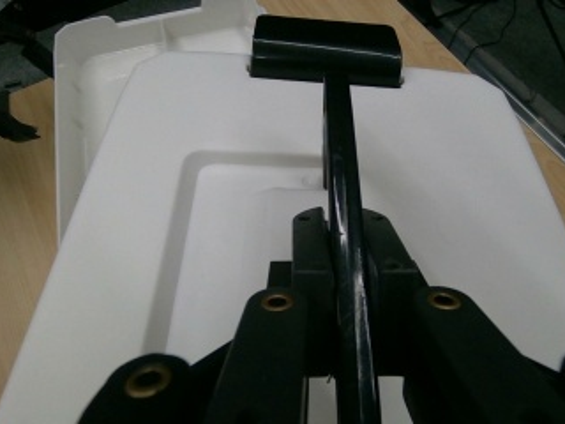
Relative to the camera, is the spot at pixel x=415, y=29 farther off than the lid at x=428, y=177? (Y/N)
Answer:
Y
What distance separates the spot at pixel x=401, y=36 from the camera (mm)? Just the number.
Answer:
479
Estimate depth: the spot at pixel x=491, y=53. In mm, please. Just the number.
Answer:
1327
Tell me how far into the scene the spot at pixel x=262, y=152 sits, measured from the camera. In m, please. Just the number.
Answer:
0.173
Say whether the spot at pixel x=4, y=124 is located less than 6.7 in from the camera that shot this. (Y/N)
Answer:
N
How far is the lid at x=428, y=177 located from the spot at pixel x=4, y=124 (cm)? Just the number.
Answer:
36.0
